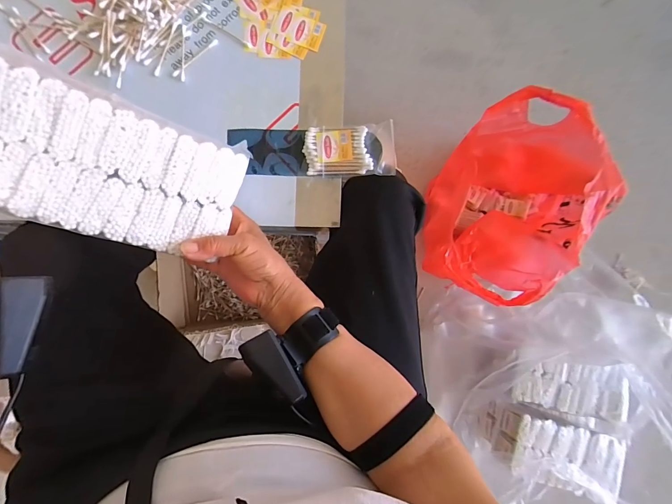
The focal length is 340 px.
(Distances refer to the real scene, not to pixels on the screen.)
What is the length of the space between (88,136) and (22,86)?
4.8 cm

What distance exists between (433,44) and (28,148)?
96.3 centimetres

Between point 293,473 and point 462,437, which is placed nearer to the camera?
point 293,473

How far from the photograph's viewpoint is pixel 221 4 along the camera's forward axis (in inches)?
17.52

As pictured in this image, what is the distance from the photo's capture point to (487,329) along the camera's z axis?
79.4 cm

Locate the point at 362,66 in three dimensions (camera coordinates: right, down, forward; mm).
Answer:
(71, -492, 905)

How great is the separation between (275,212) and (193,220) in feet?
0.410

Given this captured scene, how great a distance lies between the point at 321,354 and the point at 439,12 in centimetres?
98.3

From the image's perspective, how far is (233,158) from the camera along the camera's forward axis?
32.7cm

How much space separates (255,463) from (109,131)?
296mm

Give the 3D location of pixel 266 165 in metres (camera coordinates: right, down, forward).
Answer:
(-0.090, -0.111, 0.436)

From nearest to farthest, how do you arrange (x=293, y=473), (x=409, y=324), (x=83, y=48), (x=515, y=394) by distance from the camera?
(x=293, y=473), (x=409, y=324), (x=83, y=48), (x=515, y=394)

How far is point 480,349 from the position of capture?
31.07 inches

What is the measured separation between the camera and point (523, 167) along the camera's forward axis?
2.706 feet

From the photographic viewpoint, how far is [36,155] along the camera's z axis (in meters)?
0.266

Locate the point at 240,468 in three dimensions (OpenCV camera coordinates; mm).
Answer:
(-77, 173, 273)

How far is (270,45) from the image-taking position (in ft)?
1.456

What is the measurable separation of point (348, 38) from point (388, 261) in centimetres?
76.0

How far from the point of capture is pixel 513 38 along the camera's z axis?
0.936m

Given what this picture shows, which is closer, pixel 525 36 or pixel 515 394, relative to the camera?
pixel 515 394

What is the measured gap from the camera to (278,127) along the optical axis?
1.438ft

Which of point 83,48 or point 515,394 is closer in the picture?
point 83,48

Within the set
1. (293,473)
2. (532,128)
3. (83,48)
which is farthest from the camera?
(532,128)
